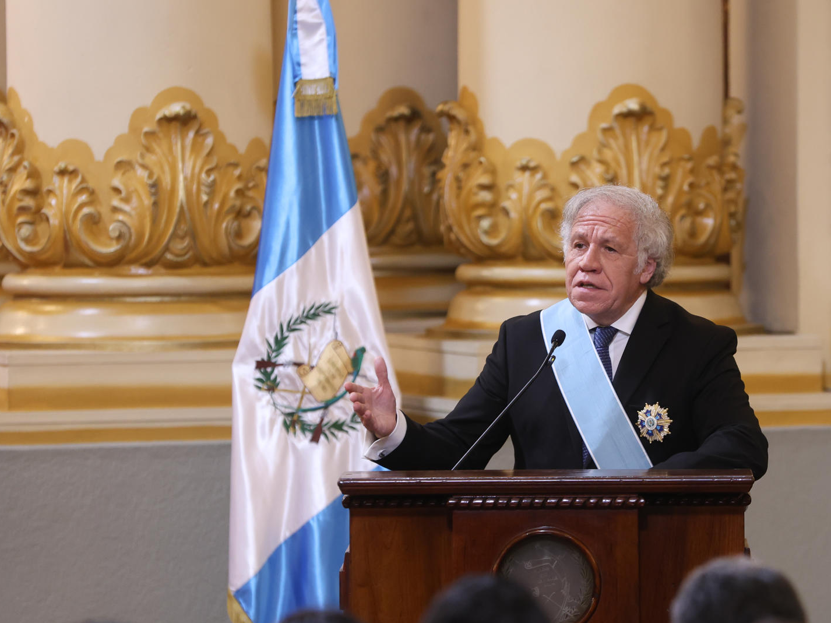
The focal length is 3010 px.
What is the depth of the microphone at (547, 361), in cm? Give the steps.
Edges: (562, 330), (455, 470)
Physical span parallel to the image plane ≈ 38.1 cm
Span in the image = √((562 − 455)² + (470 − 330)²) = 176 px
Depth = focal length × physical span ÷ span in the image = 3010 × 38.1 ÷ 176 = 651.6 cm
